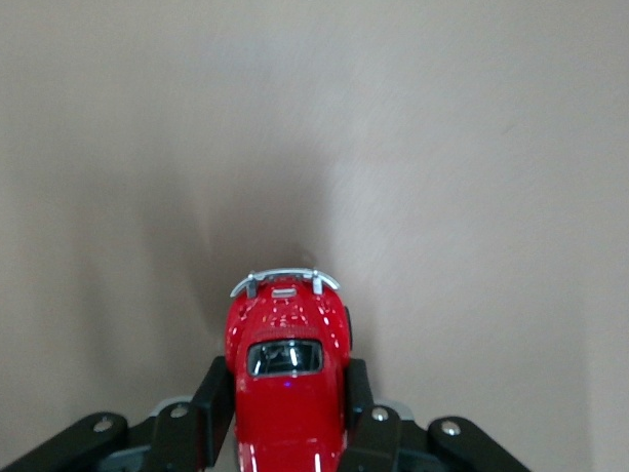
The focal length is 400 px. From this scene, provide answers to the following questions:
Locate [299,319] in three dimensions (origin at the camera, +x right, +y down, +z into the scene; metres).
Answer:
(-0.005, 0.029, 0.136)

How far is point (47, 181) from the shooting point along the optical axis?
162mm

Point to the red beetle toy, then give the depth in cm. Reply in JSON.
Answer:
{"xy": [287, 384], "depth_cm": 12.8}

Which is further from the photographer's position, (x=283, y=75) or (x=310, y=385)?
(x=283, y=75)

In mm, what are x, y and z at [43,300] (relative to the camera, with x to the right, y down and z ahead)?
(-114, 27, 167)

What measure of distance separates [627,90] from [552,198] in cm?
5.8

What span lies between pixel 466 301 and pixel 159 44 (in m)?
0.172

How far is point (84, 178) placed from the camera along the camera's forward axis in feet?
0.535

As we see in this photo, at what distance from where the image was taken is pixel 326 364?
0.130m

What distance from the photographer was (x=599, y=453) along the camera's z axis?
195mm

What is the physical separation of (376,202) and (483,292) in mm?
66

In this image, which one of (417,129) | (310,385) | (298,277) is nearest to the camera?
(310,385)

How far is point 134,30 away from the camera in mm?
159

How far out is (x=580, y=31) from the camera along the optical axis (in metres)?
0.172

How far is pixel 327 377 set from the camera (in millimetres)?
129

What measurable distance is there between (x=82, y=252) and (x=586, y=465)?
10.18 inches

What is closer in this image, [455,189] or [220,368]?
[220,368]

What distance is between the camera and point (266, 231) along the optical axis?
0.171m
